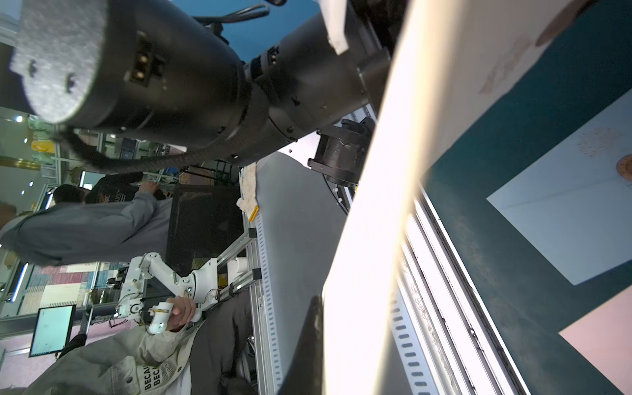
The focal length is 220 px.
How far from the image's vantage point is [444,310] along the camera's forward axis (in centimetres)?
31.0

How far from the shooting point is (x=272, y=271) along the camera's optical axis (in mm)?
627

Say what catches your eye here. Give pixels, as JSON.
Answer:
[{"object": "envelope", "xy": [393, 205]}]

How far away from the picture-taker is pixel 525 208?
0.266 m

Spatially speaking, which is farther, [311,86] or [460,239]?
[460,239]

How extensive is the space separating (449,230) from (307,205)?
321mm

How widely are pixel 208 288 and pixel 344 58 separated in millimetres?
942

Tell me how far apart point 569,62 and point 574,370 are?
1.017ft

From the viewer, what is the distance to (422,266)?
1.119 ft

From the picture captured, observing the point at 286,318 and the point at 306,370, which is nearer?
the point at 306,370

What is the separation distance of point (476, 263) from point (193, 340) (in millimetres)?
931

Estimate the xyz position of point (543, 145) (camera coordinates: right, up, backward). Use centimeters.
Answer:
(27.0, 4.2, -26.2)

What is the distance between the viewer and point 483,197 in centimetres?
29.8

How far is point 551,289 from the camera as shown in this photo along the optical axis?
241mm

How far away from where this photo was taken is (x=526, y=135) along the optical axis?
0.901 feet

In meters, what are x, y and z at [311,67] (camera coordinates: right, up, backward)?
(-0.002, 0.056, -0.113)

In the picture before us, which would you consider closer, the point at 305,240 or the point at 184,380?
the point at 305,240

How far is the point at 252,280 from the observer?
0.657 m
